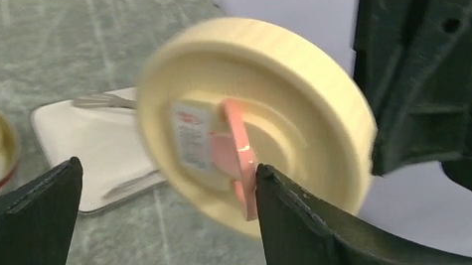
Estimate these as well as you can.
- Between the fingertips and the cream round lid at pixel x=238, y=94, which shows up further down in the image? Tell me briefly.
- The fingertips are further down in the image.
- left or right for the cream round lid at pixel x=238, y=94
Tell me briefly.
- To reach the cream round lid at pixel x=238, y=94, the hand has to go right.
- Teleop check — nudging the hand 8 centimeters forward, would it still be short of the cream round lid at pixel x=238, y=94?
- No
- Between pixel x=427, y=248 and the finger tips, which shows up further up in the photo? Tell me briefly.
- The finger tips are further up in the photo.
